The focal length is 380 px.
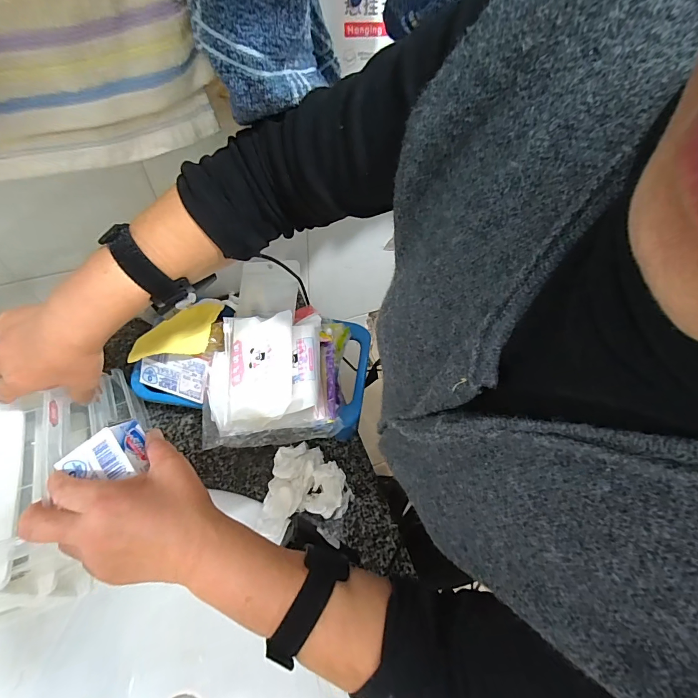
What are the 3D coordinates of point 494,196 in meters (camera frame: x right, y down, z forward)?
(0.073, -0.076, 0.188)

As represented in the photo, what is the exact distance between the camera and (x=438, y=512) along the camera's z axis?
10.96 inches

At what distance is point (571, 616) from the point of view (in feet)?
0.579

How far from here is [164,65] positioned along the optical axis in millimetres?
269

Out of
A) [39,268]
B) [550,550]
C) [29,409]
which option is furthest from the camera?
[39,268]

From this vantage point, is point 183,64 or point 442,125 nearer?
point 442,125

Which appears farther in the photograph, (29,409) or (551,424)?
(29,409)

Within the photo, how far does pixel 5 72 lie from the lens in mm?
241

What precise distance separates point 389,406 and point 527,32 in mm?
279

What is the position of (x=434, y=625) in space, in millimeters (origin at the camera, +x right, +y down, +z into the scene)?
(56, 181, 246)

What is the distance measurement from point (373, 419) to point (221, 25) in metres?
1.216

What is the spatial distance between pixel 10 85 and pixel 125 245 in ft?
0.372

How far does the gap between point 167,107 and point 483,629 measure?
1.417 ft

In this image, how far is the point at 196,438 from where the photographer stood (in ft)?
1.748

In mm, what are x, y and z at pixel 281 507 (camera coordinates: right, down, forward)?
(-83, 198, 467)

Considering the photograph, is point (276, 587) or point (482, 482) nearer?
point (482, 482)

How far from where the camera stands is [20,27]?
22.7 cm

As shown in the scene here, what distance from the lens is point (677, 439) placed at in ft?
0.445

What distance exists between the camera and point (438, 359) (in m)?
0.257

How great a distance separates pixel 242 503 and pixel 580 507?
417 millimetres

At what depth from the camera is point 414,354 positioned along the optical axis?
10.98 inches

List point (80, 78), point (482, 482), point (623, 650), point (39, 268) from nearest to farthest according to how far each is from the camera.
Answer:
point (623, 650) < point (482, 482) < point (80, 78) < point (39, 268)

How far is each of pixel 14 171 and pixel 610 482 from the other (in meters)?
0.442
